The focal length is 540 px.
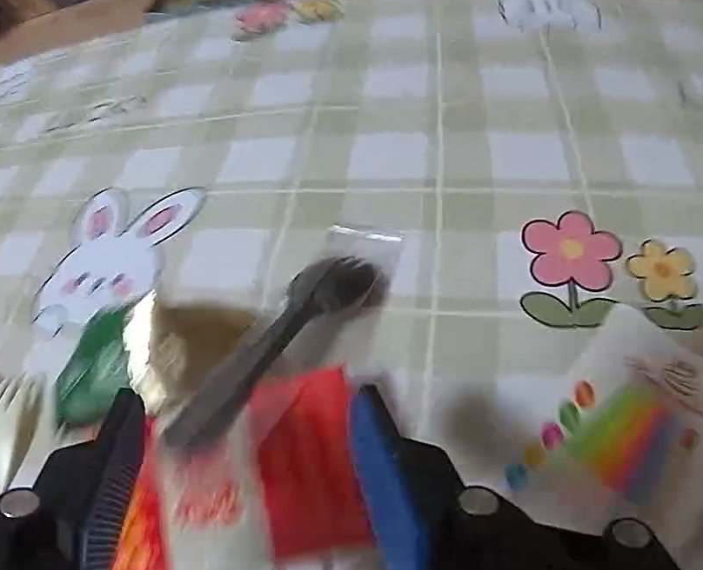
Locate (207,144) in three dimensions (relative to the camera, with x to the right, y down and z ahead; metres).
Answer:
(-0.077, -0.077, 0.278)

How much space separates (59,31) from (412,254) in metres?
0.57

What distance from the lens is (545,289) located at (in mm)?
194

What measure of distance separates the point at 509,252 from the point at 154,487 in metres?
0.15

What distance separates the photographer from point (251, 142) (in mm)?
272

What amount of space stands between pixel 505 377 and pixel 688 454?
7.1 centimetres

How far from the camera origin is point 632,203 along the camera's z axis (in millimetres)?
210

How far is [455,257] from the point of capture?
0.684 ft

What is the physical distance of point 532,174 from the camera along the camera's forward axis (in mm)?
228

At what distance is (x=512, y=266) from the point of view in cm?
20.2

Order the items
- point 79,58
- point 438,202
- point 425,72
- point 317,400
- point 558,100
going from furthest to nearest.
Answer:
point 79,58 → point 425,72 → point 558,100 → point 438,202 → point 317,400

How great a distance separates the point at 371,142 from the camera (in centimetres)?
25.6

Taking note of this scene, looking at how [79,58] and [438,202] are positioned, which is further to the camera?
[79,58]

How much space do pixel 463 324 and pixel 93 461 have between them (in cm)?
13.8

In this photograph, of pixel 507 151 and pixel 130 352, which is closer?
pixel 130 352

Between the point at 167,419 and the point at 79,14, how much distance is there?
24.37 inches

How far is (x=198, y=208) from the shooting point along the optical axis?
24.7cm

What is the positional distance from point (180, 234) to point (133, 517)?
0.14 metres

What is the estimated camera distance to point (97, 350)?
166 mm

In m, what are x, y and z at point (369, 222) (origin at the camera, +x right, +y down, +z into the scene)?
(0.008, -0.026, 0.226)

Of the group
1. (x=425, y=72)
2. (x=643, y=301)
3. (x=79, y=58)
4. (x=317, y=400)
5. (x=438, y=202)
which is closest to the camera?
(x=317, y=400)

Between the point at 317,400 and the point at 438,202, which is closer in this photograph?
the point at 317,400

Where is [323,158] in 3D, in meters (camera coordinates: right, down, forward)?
(-0.013, -0.061, 0.254)
